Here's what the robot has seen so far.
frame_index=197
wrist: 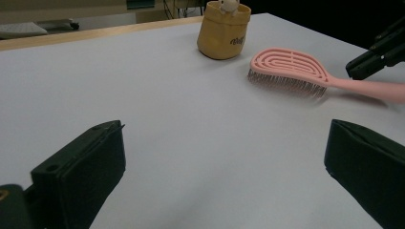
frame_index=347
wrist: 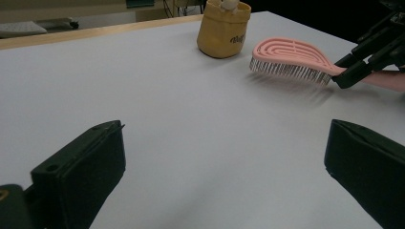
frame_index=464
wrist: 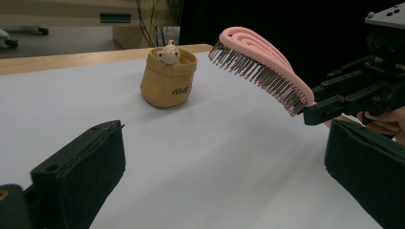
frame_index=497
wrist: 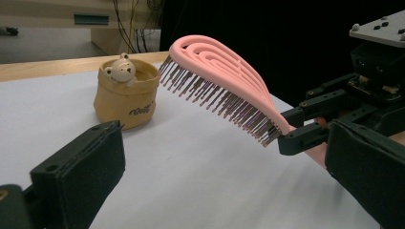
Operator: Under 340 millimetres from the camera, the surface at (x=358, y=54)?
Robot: yes
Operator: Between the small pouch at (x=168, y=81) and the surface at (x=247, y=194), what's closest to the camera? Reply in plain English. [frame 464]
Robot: The surface at (x=247, y=194) is closer.
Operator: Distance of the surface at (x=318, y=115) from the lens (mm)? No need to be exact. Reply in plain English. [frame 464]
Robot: Depth: 227 millimetres.
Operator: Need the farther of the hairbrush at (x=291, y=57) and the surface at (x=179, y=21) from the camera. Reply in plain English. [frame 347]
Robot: The surface at (x=179, y=21) is farther.
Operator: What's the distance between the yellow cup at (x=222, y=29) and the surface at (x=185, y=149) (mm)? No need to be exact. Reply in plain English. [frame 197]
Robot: Roughly 212 millimetres in a straight line.
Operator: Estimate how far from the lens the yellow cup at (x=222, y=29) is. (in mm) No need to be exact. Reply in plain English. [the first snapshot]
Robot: I'd say 323 millimetres.
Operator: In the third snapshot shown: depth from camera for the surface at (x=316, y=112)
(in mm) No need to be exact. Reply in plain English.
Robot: Estimated at 224 millimetres.
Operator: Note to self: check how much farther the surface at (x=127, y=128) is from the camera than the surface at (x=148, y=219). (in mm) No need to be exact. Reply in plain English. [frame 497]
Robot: Around 84 millimetres deeper.
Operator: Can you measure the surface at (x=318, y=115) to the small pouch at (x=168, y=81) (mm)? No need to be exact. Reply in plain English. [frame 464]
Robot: About 203 millimetres.
